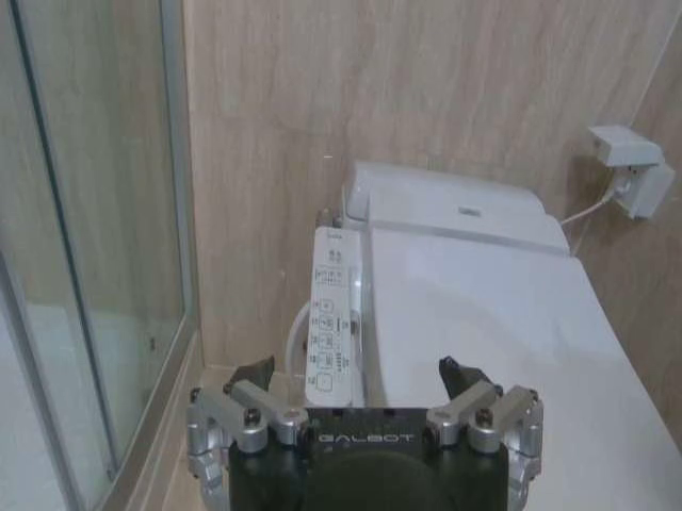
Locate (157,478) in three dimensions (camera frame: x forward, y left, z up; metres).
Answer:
(0.791, 0.431, -0.374)

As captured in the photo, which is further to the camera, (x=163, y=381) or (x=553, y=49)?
(x=163, y=381)

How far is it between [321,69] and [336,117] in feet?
0.27

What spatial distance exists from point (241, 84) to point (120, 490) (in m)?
0.66

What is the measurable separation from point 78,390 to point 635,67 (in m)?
1.20

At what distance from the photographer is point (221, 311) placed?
1.01 metres

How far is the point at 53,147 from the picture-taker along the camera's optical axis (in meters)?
0.43

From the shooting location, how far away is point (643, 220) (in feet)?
2.79

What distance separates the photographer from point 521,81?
77.5 centimetres

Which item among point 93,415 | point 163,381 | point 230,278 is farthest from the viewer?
point 230,278

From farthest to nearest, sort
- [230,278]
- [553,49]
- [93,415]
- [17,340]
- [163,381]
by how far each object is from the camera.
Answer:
[230,278]
[163,381]
[553,49]
[93,415]
[17,340]

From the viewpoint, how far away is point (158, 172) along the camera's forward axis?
716mm

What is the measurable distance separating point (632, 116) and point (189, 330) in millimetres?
1217

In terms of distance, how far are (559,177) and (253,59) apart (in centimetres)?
77.2

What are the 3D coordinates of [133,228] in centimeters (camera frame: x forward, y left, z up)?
(62.9, 38.5, 4.5)

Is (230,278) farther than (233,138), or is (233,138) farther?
(230,278)

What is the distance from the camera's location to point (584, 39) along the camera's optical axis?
749 mm

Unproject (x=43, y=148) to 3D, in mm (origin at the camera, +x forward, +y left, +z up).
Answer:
(414, 363, 102)

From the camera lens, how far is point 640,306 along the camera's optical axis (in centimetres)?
86.2

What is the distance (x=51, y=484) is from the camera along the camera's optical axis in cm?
51.0

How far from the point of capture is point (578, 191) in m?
0.90

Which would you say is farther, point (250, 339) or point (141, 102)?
point (250, 339)

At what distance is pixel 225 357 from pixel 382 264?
2.362ft
